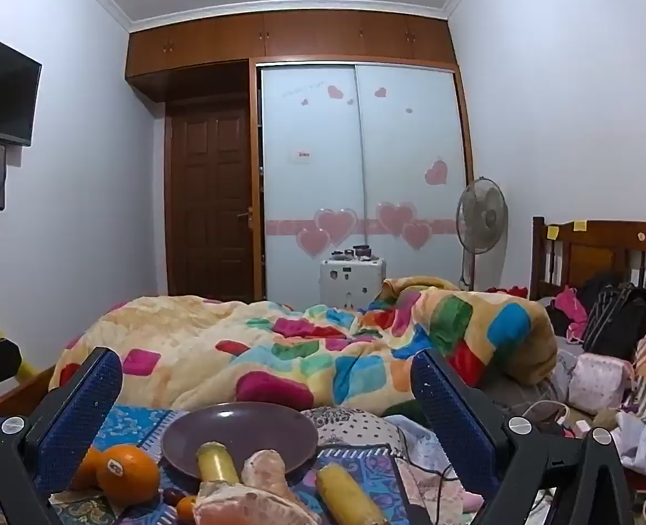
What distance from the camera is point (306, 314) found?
1.278 m

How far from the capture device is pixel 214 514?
204mm

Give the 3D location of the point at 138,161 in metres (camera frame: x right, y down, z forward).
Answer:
(-1.479, -0.836, 2.427)

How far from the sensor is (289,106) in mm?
2204

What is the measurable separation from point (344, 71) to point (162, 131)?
1712 mm

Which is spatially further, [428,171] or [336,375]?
[428,171]

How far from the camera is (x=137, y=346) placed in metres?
0.753

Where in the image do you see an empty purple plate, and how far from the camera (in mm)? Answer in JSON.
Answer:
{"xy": [242, 430], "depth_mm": 421}

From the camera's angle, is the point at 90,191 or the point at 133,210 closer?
the point at 90,191

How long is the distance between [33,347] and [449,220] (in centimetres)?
262.7

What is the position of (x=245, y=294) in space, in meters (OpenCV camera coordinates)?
(-0.652, 0.270, 2.864)

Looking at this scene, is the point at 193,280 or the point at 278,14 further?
the point at 193,280

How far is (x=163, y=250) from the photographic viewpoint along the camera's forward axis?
2827 millimetres

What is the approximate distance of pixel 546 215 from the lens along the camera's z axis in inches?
57.88

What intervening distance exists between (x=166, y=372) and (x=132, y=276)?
2.024m

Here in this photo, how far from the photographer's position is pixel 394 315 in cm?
119.0

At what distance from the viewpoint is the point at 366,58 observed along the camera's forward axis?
214.3 cm

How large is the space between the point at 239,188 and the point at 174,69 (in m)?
1.141
